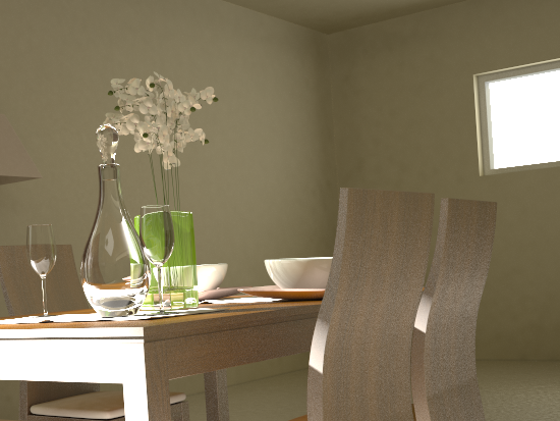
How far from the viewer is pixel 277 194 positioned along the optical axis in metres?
7.58

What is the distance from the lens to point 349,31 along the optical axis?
27.4 feet

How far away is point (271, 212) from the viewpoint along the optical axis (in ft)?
24.5

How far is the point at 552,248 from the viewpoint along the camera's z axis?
7261 millimetres

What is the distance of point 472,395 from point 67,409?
1291 mm

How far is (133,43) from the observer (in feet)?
20.7

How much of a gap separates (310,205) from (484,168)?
1505 mm

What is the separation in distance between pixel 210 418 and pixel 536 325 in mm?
4719

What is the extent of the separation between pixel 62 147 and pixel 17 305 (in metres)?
2.77

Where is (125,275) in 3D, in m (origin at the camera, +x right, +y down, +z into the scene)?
(-0.33, 0.14, 1.92)

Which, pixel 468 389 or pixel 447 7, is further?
pixel 447 7

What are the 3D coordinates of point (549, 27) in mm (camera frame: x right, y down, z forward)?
(2116, -1434, 7325)

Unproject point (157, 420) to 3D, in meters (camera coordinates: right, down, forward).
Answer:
(-0.22, 0.37, 1.59)

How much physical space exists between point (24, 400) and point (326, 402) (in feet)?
5.33

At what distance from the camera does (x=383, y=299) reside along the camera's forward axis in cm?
181

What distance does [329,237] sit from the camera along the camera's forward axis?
8.20 metres

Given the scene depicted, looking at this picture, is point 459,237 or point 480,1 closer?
point 459,237

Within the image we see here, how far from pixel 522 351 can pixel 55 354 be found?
20.4 ft

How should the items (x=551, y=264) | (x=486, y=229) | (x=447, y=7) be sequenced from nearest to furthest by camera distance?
(x=486, y=229) → (x=551, y=264) → (x=447, y=7)

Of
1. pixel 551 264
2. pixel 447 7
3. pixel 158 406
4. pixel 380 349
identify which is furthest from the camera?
pixel 447 7

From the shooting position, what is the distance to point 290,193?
7740 mm

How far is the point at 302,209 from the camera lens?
25.8 feet

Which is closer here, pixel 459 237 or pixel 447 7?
pixel 459 237
